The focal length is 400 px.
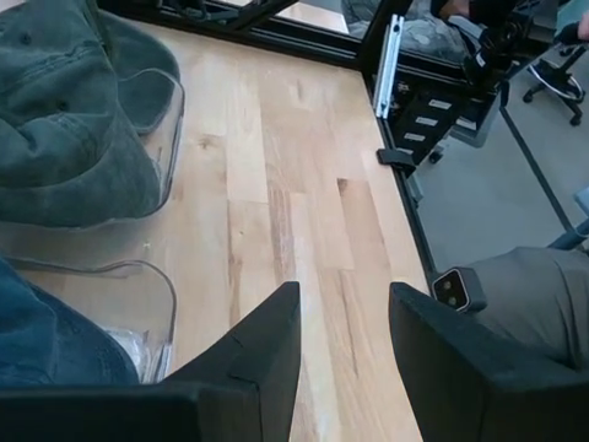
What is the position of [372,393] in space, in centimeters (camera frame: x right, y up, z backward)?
(7.2, -16.0, -36.4)

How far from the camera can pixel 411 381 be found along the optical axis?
0.09m

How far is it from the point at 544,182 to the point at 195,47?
2253 mm

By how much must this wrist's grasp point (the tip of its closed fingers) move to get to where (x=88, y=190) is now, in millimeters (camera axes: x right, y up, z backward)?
(-174, 44, -205)

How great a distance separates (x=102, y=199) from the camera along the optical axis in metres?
0.32

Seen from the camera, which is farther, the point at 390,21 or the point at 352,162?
the point at 390,21

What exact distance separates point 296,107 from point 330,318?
1.023 ft

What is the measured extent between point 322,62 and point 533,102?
272.6 centimetres

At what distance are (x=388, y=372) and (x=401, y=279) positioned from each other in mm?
111

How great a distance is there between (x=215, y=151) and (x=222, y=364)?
43.0cm

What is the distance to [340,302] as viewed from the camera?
40.9 centimetres

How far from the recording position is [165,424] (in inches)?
1.39

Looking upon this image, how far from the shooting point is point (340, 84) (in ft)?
2.08

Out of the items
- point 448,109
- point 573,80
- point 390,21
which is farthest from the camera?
point 573,80

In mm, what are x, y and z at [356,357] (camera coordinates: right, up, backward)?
(60, -132, -379)

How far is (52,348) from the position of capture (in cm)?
21.6

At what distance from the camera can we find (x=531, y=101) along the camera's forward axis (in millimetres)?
2766

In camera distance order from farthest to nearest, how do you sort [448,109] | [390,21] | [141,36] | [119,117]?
[448,109] → [390,21] → [141,36] → [119,117]

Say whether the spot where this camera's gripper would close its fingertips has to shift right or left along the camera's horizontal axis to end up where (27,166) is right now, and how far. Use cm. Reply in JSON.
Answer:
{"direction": "left", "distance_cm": 19.3}

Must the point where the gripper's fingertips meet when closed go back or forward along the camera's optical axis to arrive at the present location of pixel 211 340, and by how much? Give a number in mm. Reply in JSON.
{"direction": "forward", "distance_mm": 238}

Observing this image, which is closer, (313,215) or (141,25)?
(313,215)

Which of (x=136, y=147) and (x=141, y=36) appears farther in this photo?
(x=141, y=36)

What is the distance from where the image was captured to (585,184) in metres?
2.35

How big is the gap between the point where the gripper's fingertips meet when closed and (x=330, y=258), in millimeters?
329

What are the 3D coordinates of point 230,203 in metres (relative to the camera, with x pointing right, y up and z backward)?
(-0.070, 0.019, -0.437)

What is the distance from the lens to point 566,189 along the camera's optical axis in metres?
2.24

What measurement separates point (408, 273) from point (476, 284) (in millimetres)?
76
